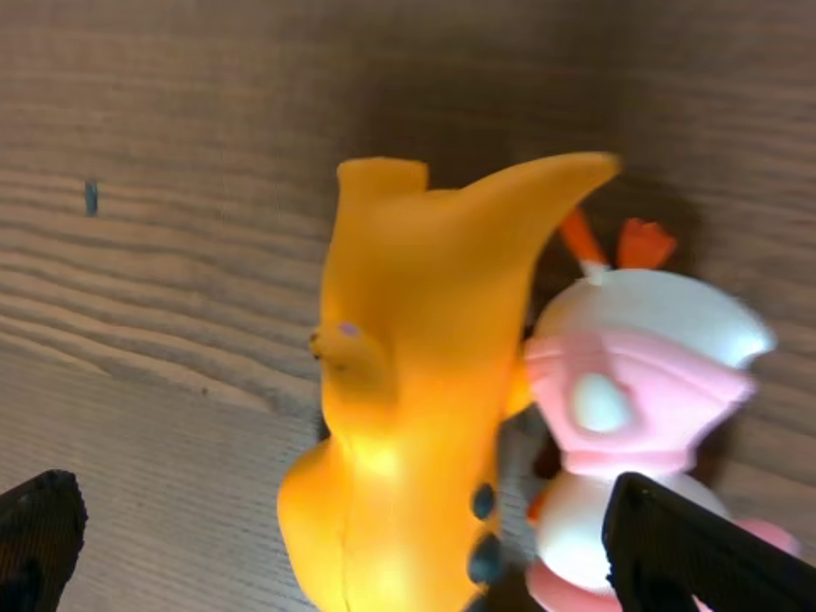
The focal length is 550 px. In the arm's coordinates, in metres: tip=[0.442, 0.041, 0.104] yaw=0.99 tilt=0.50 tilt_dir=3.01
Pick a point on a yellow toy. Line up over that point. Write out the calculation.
Yellow toy: at (388, 515)
Where the gripper would land: (372, 439)
Error right in the image ≈ 0.004 m
Error up in the image ≈ -0.020 m
Image right, in the arm's axes = (cos(yaw), sin(yaw)) = (cos(0.99), sin(0.99)) = (0.549, 0.836)
Image up, in the arm's axes = (-sin(yaw), cos(yaw)) = (-0.836, 0.549)
Move = error right * image right + error up * image up = 0.004 * (0.549, 0.836) + (-0.020) * (-0.836, 0.549) = (0.019, -0.008) m
New position = tip + move = (0.442, 0.041) + (0.019, -0.008) = (0.461, 0.033) m
Length of the move = sqrt(0.019^2 + (-0.008)^2) = 0.021 m
Lined up to begin with (within 0.02 m)? 0.021 >= 0.02, so no
